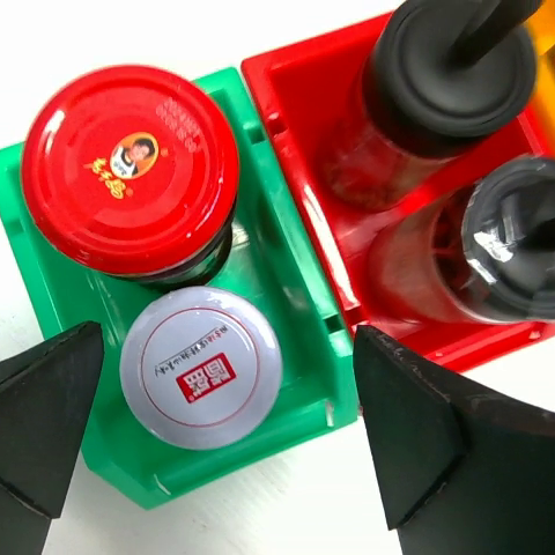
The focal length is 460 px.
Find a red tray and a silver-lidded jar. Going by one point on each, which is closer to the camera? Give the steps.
Red tray: at (287, 127), depth ≈ 19.8 cm
Silver-lidded jar: at (200, 369), depth ≈ 16.4 cm
Compare the depths: 16.4 < 19.8
Answer: silver-lidded jar
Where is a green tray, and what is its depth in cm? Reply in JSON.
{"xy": [56, 303], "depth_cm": 19.2}
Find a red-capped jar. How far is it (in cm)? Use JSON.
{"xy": [128, 170], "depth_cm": 13.4}
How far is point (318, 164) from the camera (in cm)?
27.3
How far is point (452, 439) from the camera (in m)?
0.077
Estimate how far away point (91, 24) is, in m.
0.284
